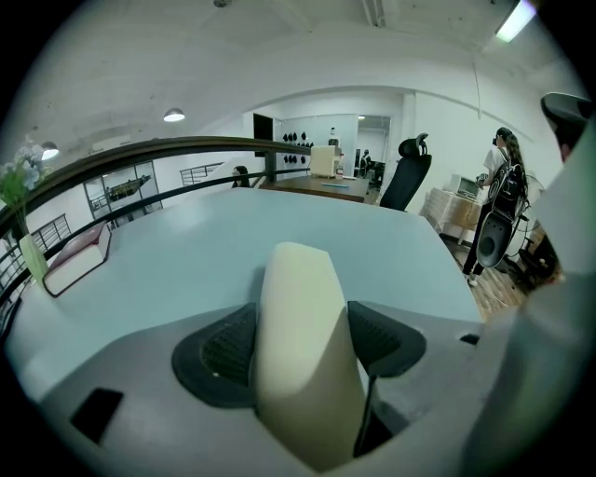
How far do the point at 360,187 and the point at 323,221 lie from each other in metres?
0.64

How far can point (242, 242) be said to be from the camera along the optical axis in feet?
0.70

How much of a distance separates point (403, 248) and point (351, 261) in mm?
107

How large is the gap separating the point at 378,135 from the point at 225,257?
5944mm

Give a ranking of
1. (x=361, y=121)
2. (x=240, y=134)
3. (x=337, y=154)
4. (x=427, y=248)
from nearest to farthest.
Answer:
(x=427, y=248) < (x=337, y=154) < (x=240, y=134) < (x=361, y=121)

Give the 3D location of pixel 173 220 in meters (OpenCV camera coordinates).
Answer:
(-0.354, -0.043, 0.310)

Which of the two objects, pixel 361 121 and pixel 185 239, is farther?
pixel 361 121

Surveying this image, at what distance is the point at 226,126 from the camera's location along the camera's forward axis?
285.8 cm

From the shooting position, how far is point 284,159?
13.886ft

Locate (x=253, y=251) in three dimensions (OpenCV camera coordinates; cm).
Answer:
(-6.8, 2.3, 19.7)

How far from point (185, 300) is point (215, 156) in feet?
15.89

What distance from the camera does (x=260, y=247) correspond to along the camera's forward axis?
0.20 metres

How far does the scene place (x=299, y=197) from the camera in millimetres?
467

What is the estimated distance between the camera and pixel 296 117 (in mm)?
3465

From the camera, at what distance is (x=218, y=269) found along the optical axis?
0.520 feet

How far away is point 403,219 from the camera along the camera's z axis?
30.8 centimetres

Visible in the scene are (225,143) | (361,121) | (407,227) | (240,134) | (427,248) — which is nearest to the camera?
(427,248)

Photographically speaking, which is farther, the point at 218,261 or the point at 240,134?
the point at 240,134

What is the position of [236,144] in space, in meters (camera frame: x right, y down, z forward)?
(-0.350, -0.495, 0.642)

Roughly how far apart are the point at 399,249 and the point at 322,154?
3.736ft

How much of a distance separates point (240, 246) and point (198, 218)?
21.2 cm

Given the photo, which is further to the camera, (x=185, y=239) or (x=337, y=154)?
(x=337, y=154)

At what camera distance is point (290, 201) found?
1.378 feet
